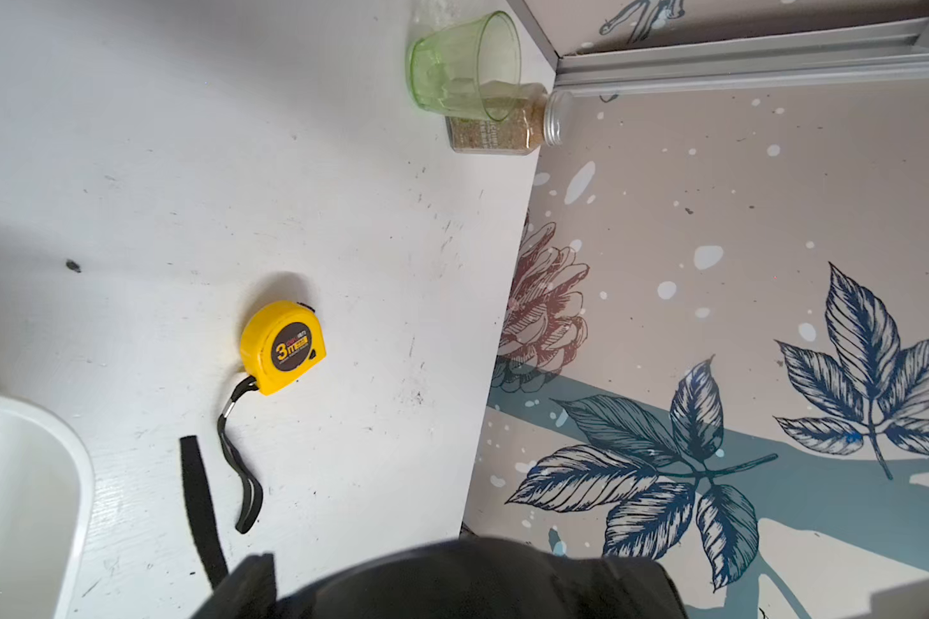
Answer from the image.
Say whether the yellow tape measure at [284, 345] is left of the gripper.
a. Yes
b. No
a
How much distance separates the camera from the yellow tape measure at [284, 345]?
a. 299 millimeters
b. 507 millimeters
a
